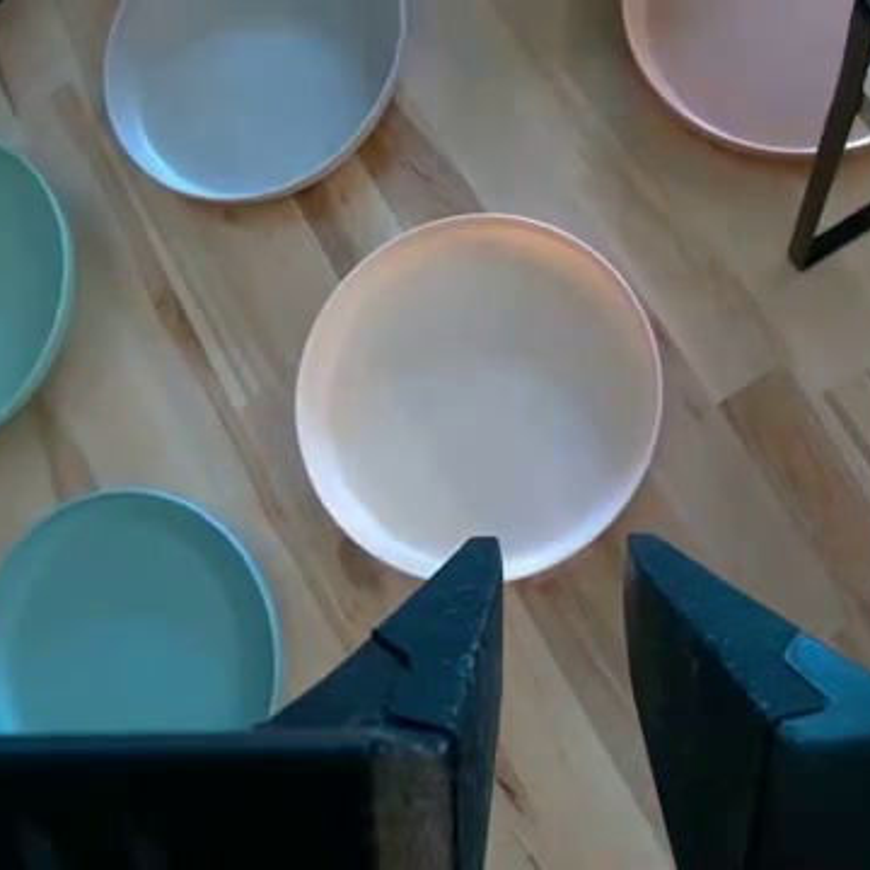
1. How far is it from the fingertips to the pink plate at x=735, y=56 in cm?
Roughly 38.6 cm
